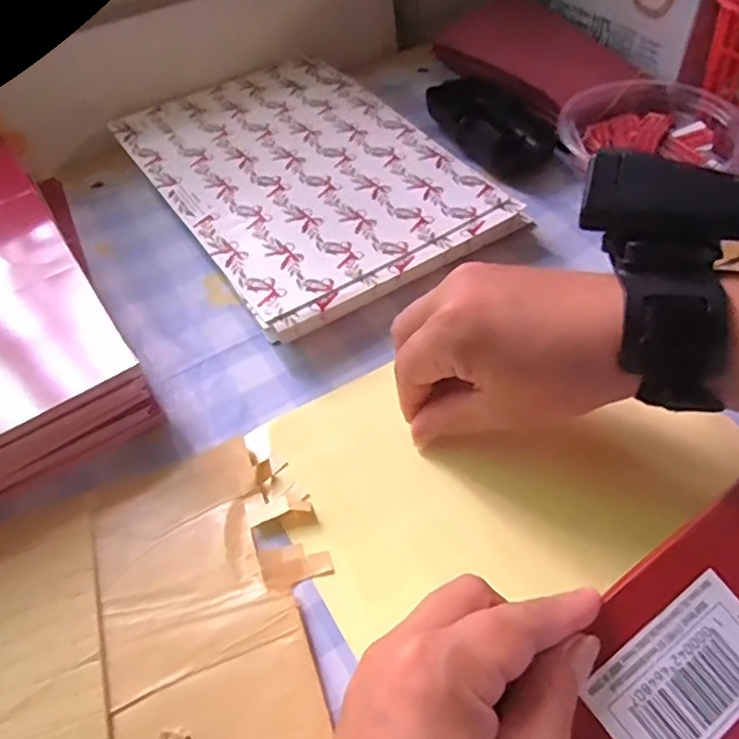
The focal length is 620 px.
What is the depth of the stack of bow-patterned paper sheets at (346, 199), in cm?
43.2
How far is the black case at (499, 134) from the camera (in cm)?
45.6
